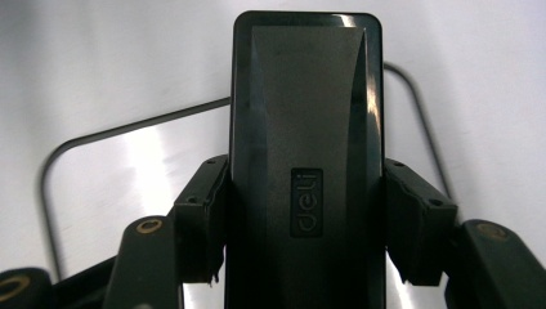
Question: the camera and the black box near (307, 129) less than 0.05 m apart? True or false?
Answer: false

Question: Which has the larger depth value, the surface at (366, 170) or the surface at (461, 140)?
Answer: surface at (461, 140)

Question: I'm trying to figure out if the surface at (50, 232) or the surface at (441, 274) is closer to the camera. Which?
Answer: surface at (441, 274)

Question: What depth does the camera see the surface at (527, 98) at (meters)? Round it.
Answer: 0.13

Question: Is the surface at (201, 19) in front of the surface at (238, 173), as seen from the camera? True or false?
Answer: false

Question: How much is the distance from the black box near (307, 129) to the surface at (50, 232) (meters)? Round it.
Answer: 0.11

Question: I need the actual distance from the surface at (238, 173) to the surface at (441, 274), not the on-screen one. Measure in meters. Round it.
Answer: 0.06

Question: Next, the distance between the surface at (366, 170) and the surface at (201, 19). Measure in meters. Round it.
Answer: 0.10

